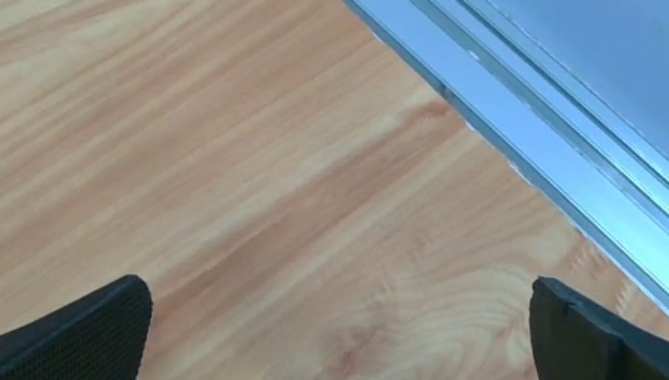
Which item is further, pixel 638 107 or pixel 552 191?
pixel 638 107

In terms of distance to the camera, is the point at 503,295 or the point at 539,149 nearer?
the point at 503,295

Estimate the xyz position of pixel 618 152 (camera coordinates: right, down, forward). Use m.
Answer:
(0.136, -0.018, 0.301)

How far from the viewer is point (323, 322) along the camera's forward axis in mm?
222

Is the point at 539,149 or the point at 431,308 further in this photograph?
the point at 539,149

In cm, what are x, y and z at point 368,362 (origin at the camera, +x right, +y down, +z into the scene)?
(1.2, 5.9, 21.7)

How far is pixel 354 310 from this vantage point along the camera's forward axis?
22.5cm

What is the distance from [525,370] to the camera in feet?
0.718

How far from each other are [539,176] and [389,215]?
0.076 metres

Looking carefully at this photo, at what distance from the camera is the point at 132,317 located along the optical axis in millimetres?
142

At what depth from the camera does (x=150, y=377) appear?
0.211 metres

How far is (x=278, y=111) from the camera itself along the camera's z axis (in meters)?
0.259

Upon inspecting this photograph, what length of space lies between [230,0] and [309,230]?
111mm

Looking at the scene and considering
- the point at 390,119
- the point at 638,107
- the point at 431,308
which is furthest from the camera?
the point at 638,107

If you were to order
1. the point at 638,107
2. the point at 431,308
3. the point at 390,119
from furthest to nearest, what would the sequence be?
1. the point at 638,107
2. the point at 390,119
3. the point at 431,308

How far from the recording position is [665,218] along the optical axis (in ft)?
0.910

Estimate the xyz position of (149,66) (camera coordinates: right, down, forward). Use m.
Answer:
(-0.074, -0.049, 0.265)

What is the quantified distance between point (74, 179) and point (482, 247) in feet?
0.500

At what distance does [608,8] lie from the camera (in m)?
0.301

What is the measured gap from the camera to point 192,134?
252 mm

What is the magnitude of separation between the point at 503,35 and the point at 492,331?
0.174 m

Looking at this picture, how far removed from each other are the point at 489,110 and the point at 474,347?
0.113 m

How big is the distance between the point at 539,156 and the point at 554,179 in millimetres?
12
